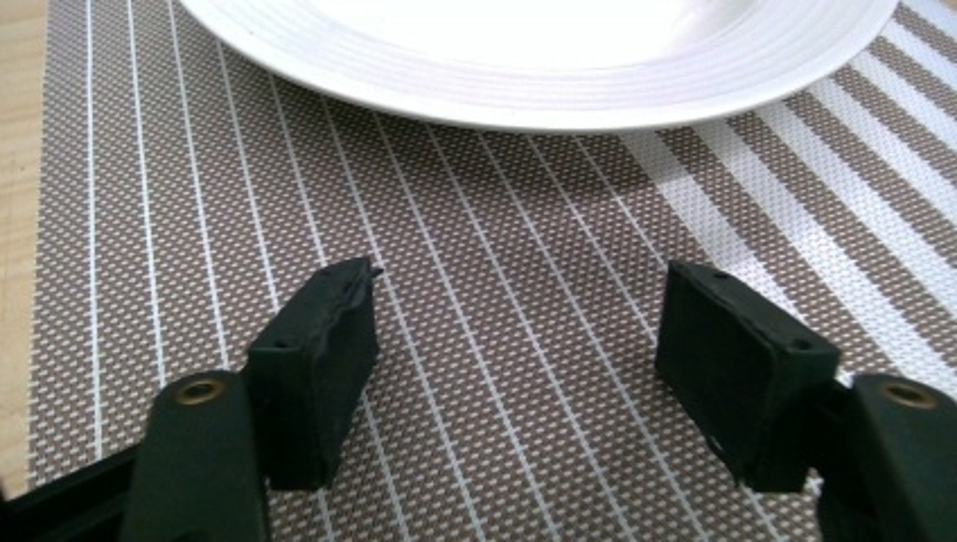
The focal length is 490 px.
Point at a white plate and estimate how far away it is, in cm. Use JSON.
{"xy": [450, 62], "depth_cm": 11.9}
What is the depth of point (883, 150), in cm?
14.2
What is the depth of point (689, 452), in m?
0.098
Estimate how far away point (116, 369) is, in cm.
10.3
